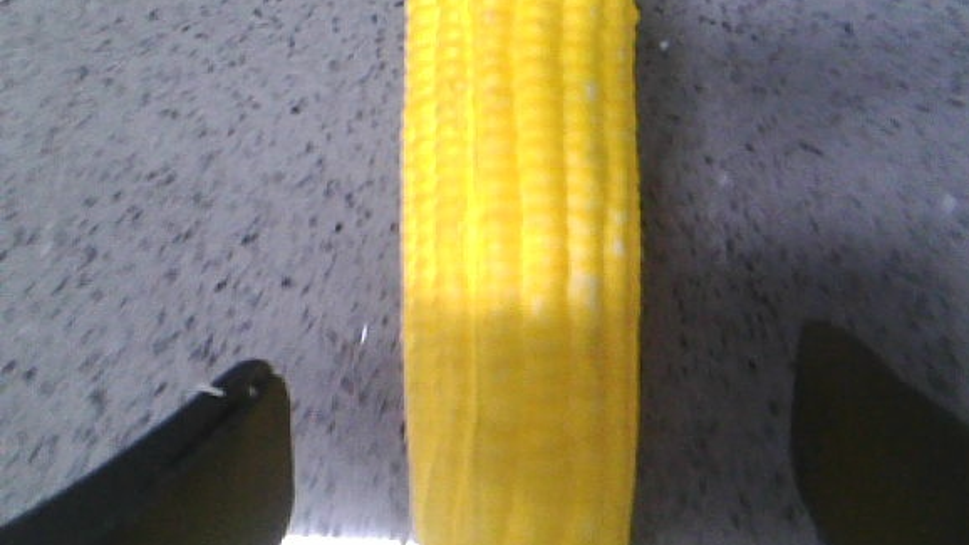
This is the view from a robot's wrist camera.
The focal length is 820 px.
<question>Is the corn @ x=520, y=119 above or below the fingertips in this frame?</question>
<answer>above</answer>
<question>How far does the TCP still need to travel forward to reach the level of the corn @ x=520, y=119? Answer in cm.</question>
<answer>5.4cm</answer>
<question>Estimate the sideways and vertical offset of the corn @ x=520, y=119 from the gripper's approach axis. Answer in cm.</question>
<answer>left 0.5cm; up 2.8cm</answer>
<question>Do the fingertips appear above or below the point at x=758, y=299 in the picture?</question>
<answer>below</answer>
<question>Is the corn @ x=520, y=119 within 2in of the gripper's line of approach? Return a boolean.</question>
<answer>true</answer>
